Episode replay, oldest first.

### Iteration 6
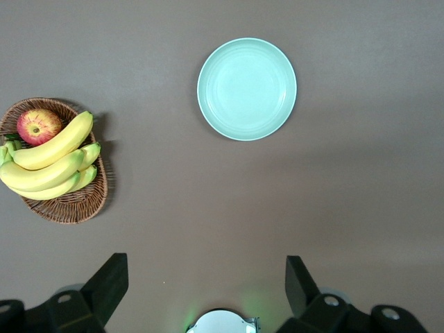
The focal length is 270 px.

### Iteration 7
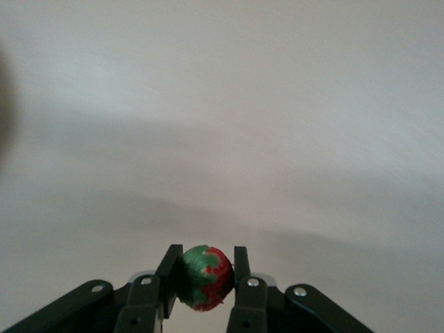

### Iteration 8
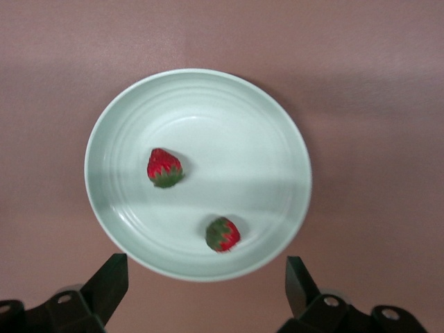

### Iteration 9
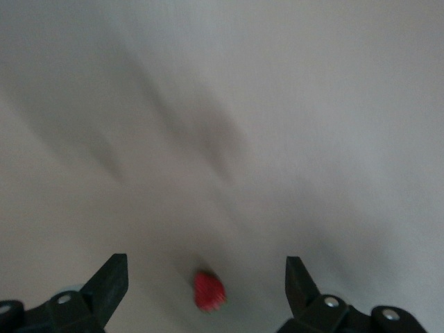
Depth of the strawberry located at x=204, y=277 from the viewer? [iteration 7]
127 mm


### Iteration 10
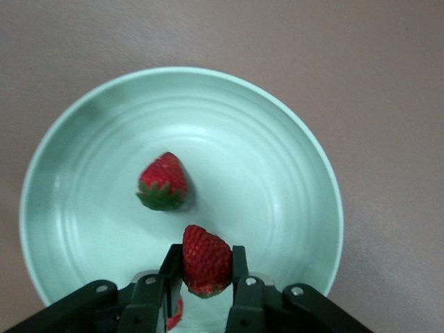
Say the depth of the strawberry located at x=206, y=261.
138 mm

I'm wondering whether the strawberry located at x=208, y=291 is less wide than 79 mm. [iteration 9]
yes

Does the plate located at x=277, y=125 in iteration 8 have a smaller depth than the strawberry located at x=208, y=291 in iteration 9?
yes

